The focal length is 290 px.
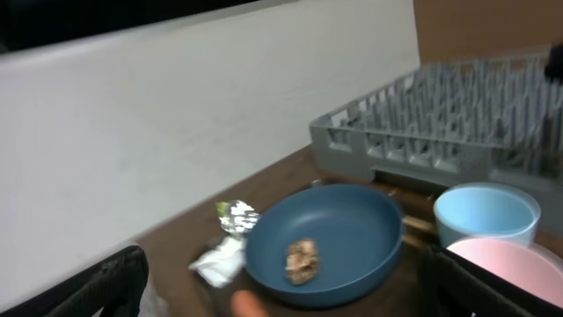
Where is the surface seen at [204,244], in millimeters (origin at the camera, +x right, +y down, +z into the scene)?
(-134, 145, 486)

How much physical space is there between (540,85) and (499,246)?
60.6 centimetres

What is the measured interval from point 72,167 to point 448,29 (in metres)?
1.065

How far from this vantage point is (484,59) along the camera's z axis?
71.3cm

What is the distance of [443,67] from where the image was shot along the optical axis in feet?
2.619

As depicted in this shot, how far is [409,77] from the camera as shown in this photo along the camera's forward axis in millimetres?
806

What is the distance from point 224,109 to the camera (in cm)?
64.1

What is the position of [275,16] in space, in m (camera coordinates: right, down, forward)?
(-0.018, -0.338, 0.674)

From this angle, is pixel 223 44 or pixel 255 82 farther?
pixel 255 82

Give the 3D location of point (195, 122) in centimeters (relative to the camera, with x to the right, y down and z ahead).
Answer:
(-18.8, -7.7, 61.1)

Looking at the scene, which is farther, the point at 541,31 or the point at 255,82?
the point at 541,31

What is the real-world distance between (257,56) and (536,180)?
55.5 centimetres

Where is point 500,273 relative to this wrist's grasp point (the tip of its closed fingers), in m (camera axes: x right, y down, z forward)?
(0.162, 0.051, 0.115)

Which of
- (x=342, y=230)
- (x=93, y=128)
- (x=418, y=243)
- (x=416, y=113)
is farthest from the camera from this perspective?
(x=416, y=113)

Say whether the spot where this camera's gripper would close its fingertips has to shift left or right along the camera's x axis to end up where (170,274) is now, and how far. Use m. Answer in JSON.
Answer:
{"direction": "left", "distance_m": 0.173}

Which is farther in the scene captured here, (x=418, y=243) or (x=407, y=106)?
(x=407, y=106)

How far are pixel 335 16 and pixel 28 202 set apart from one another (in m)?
0.790

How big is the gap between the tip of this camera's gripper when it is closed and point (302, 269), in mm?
264

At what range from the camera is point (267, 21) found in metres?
0.665

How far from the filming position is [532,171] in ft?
1.041

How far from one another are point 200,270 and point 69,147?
1.085 ft

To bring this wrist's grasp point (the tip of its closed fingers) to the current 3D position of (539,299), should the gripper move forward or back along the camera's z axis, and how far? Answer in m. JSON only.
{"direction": "back", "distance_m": 0.035}

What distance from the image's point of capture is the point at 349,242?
0.382 meters

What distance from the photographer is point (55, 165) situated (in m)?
0.492

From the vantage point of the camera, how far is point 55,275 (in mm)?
515

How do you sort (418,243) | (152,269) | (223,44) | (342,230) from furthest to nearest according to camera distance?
1. (223,44)
2. (152,269)
3. (342,230)
4. (418,243)

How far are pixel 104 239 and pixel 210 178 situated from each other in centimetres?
23.5
